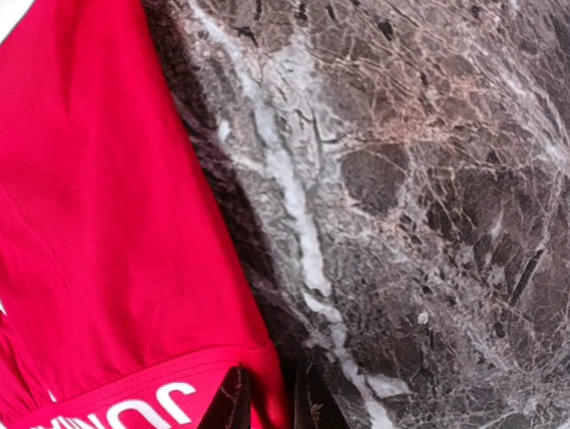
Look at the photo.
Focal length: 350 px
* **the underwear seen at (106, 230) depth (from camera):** 9.2 centimeters.
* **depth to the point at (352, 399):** 9.3 centimeters.
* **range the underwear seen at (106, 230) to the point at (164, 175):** 2.6 centimeters.
